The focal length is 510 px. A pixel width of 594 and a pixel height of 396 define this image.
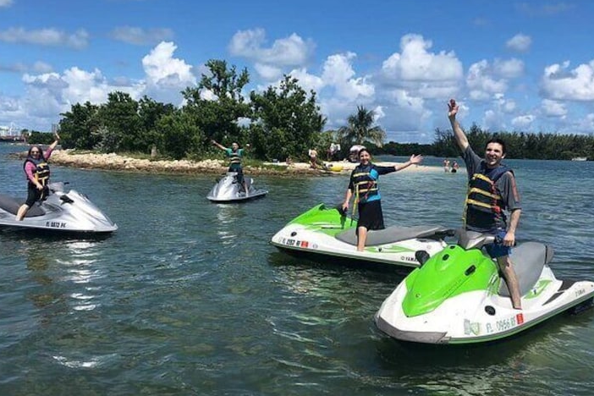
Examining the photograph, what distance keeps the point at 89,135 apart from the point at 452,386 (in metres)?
66.1

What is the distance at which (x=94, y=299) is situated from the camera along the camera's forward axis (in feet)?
25.2

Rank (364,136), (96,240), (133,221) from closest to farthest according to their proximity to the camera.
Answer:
(96,240) < (133,221) < (364,136)

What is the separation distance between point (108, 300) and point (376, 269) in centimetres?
481

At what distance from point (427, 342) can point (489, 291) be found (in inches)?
51.3

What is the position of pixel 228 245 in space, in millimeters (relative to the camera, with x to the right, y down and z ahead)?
(-1637, 1131, 12081)

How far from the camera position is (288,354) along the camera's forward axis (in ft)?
19.8

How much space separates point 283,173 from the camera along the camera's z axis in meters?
41.1

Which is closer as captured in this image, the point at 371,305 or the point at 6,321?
the point at 6,321

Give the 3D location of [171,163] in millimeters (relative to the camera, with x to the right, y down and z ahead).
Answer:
(-10772, -2940, 43385)

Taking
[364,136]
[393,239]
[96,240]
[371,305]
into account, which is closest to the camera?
[371,305]

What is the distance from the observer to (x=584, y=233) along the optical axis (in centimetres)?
1608

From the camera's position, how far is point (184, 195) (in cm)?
2349

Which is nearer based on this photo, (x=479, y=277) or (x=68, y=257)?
(x=479, y=277)

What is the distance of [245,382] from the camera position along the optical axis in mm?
5277

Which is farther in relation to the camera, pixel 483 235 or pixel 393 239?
pixel 393 239

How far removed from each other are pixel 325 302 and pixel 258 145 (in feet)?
136

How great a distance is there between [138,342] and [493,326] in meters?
4.21

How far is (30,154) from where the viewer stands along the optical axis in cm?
1176

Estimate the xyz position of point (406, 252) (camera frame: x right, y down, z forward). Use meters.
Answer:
(1.98, 0.99, 9.36)

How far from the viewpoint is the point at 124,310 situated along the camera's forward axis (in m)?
7.21

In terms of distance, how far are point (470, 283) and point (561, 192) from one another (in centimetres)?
2998

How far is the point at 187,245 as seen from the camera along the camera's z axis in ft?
39.1
